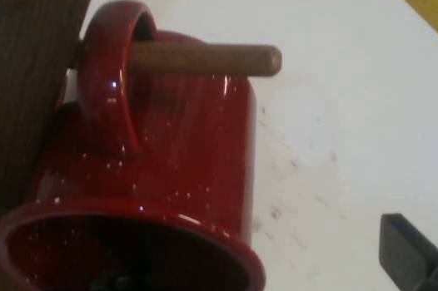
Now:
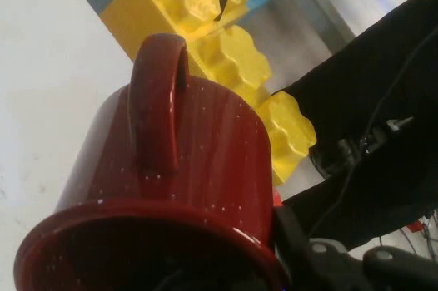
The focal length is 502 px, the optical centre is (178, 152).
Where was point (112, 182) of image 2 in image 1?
moved
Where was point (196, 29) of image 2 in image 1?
out of view
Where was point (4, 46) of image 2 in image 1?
out of view
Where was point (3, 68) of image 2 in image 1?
[259, 12]
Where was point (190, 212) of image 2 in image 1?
moved
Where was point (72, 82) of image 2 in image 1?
[333, 17]
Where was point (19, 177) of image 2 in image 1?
[306, 142]
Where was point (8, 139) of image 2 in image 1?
[283, 97]
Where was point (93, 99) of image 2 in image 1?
[362, 34]
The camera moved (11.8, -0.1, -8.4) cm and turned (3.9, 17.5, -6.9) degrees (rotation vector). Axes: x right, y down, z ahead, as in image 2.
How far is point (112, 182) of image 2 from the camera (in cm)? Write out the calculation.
In image 1: it moved, so can't triangulate
Depth by eye ~ 14.7 cm
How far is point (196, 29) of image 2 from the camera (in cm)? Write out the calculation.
In image 1: out of view, so can't triangulate
Depth by eye ~ 98.8 cm
